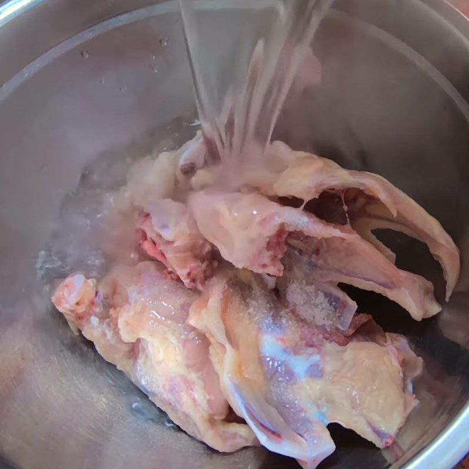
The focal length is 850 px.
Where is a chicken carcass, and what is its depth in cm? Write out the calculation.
Pixel: (312, 238)
Edges: (189, 203), (439, 305)
Apparent size = sqrt((439 - 189)**2 + (305 - 203)**2) = 270 px
Physical size ~ 14.0 cm
Distance from the camera = focal length * physical size / apparent size = 850 * 14.0 / 270 = 44.1 cm
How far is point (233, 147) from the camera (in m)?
0.49
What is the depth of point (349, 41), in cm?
45.5
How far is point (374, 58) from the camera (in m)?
0.45
